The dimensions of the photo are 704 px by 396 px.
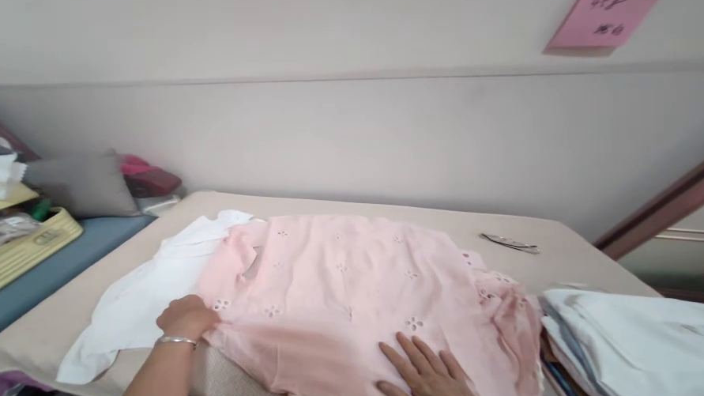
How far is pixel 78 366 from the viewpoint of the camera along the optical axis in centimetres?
24.6

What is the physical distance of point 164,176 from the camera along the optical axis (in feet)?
2.70

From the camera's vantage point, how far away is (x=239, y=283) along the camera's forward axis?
0.48 metres

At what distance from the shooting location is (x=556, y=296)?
0.55m

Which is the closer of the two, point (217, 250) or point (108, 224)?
point (217, 250)

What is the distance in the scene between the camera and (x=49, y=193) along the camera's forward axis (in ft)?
1.83

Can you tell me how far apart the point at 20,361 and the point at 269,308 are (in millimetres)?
468

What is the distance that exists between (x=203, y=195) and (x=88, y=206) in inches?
14.80

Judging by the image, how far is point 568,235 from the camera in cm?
97.0

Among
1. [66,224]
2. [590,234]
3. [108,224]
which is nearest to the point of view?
[66,224]

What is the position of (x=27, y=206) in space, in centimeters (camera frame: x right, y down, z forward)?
(-96.3, 1.7, 50.8)

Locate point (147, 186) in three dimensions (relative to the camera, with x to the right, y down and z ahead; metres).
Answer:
(-0.758, -0.074, 0.784)

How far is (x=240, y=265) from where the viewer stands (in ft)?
1.75

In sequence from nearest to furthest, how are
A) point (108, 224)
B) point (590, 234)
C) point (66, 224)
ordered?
1. point (66, 224)
2. point (108, 224)
3. point (590, 234)

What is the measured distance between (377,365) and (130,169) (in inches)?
41.83

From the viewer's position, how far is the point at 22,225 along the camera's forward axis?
383mm

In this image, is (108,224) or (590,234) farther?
(590,234)

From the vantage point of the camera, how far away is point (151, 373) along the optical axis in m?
0.21

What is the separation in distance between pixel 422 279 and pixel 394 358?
0.25 m

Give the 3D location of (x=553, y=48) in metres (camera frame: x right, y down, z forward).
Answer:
(0.420, -0.436, 0.796)

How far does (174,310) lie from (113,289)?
0.719ft

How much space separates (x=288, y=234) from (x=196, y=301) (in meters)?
0.37
